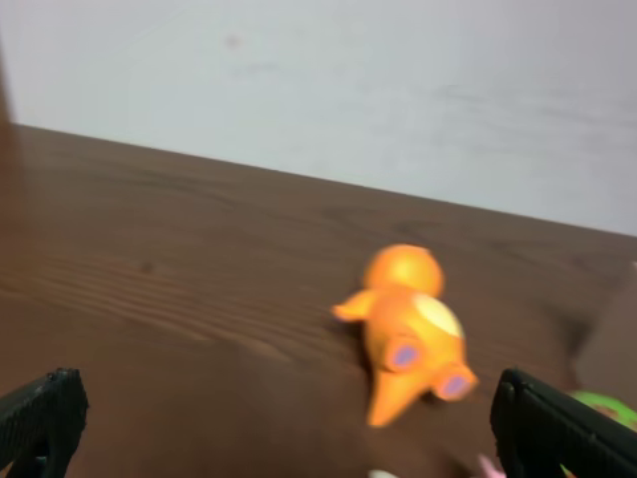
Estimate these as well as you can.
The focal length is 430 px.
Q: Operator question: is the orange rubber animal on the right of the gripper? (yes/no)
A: yes
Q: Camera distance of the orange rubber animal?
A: around 10.8 in
